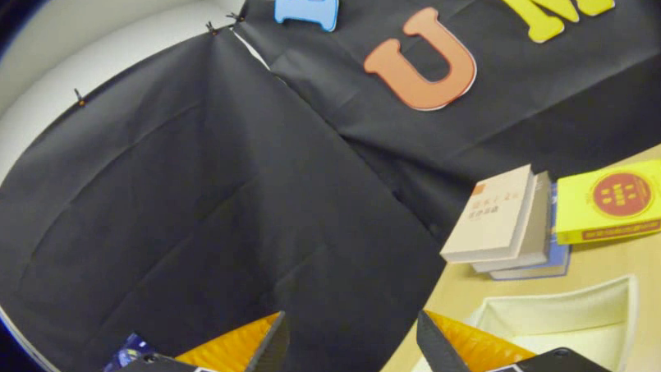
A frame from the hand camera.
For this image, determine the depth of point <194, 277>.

74.4 centimeters.

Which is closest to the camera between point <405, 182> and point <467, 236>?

Point <467, 236> is closer to the camera.

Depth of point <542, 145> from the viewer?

The camera is 57.4 centimeters from point <542, 145>.

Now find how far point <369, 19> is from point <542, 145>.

That's roughly 71.9 centimeters.

